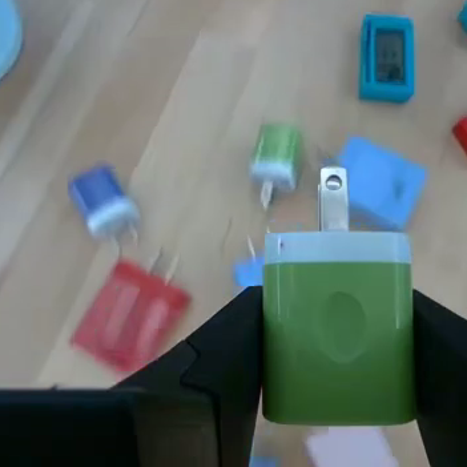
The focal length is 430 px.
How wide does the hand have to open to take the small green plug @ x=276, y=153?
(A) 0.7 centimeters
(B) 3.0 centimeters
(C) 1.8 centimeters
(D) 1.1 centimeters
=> (B)
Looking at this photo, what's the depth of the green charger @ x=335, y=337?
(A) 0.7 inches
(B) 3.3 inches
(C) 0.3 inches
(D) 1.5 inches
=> (B)
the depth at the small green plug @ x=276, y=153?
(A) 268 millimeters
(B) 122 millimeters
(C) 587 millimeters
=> (A)
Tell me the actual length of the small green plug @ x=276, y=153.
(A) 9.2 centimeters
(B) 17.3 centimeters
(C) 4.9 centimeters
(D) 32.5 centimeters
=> (C)
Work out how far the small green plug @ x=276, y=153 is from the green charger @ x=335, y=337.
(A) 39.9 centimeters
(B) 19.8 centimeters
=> (B)
